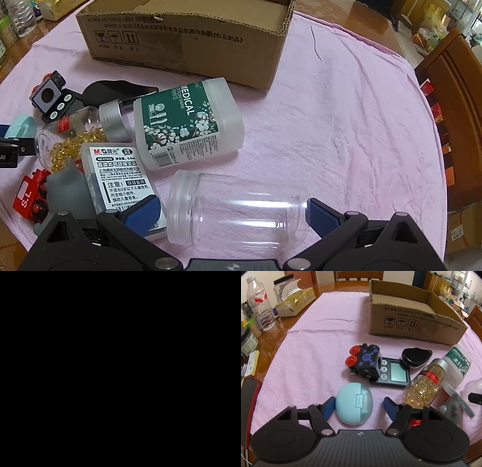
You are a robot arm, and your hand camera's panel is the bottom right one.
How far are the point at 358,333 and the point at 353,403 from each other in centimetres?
15.7

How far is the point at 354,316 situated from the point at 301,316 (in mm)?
175

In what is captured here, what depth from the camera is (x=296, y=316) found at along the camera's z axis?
288mm

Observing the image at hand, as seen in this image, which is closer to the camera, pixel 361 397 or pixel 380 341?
pixel 361 397

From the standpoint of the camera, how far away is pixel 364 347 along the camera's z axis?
0.173 meters

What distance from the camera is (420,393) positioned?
133 millimetres

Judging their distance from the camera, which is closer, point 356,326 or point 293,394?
point 293,394

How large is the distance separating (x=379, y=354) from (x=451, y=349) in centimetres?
16.5

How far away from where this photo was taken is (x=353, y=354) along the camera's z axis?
0.174 meters

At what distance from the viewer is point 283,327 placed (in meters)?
0.265

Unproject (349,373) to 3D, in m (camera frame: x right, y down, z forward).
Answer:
(-0.018, 0.002, 0.182)

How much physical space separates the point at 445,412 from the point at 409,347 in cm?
14.8

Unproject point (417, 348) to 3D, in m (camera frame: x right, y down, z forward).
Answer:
(0.110, -0.047, 0.194)

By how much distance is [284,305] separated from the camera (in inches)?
9.99

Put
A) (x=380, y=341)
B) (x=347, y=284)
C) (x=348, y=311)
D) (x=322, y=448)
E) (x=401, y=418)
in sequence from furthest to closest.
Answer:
(x=347, y=284), (x=348, y=311), (x=380, y=341), (x=401, y=418), (x=322, y=448)

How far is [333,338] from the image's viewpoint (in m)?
0.224

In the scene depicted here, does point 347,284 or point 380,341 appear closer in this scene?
point 380,341

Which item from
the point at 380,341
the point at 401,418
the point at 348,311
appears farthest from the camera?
the point at 348,311

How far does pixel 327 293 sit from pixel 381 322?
1.125ft

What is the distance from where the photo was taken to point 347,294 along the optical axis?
14.10 inches

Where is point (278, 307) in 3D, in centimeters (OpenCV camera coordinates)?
(-28.0, -22.3, 25.9)

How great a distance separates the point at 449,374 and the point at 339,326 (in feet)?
0.834

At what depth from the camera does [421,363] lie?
0.173m
